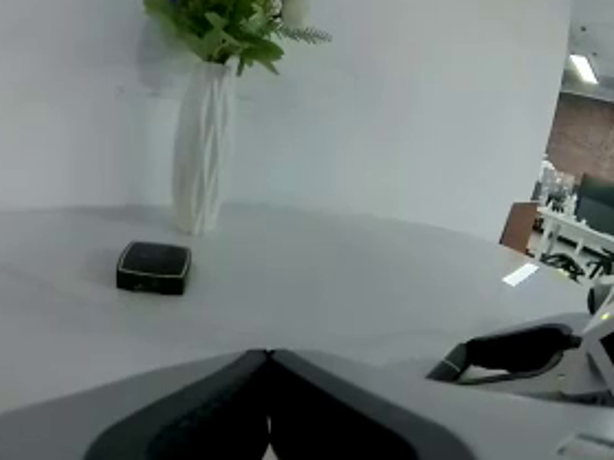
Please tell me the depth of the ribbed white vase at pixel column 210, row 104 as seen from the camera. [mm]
364mm

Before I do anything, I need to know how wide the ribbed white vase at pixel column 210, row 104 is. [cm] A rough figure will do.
6cm

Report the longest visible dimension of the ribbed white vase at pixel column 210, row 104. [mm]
205mm

